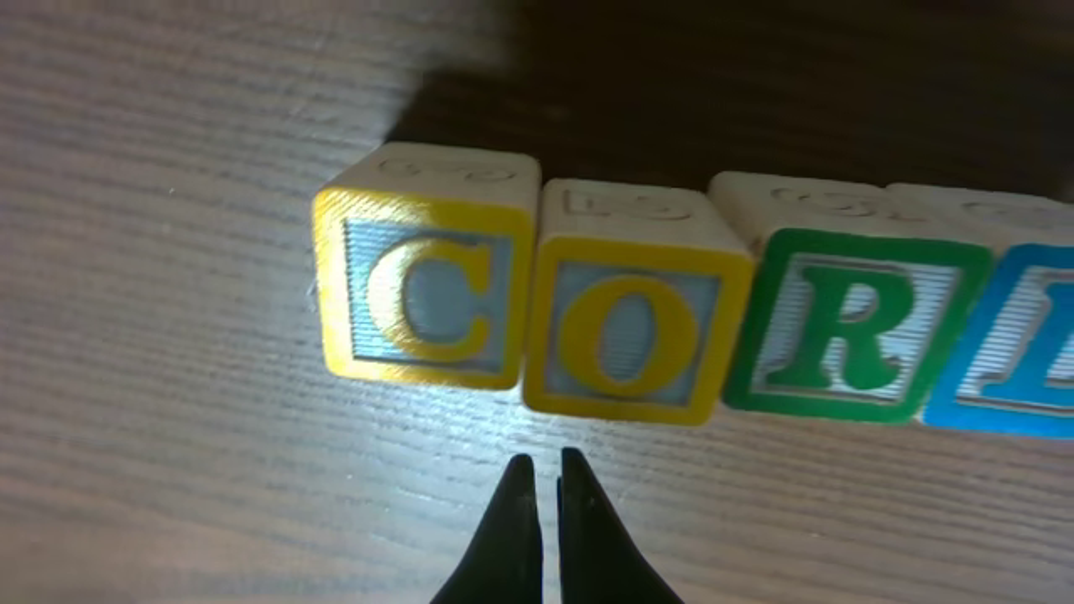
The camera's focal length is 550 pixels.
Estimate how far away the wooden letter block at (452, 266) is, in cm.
7.5
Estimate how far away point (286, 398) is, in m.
0.12
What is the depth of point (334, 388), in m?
0.12
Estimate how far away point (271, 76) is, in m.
0.09
